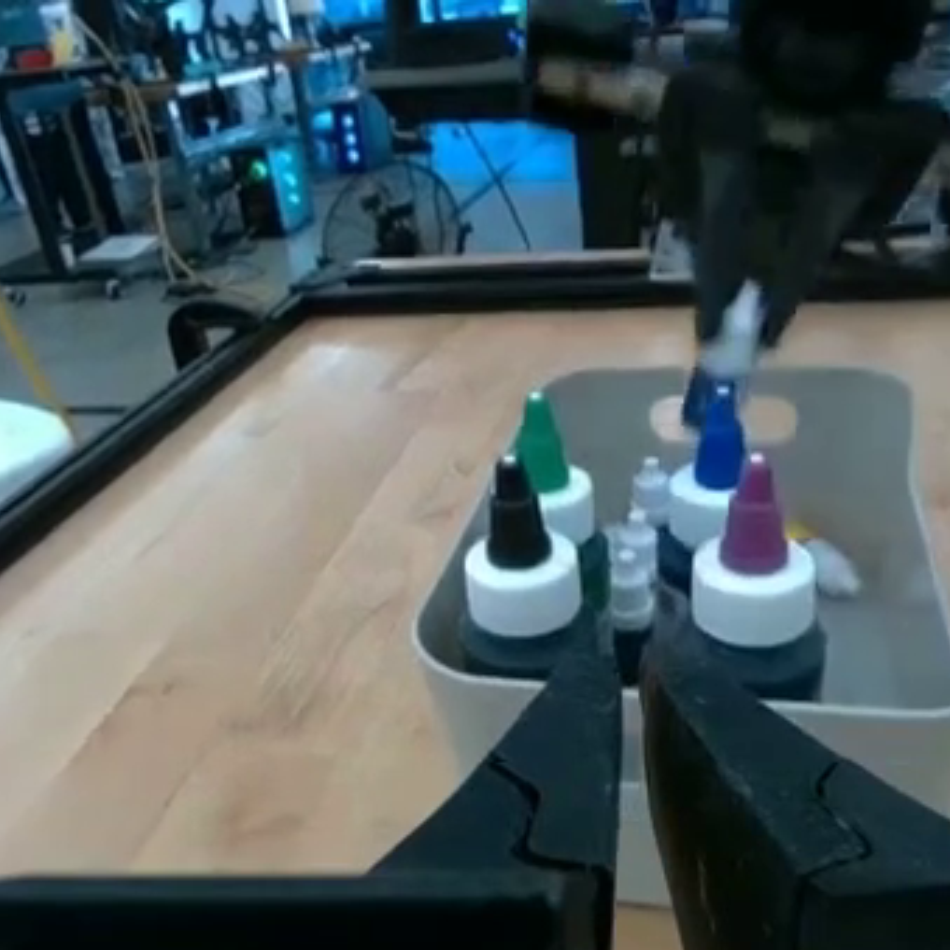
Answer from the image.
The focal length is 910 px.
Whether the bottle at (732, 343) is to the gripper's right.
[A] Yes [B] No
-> [A]
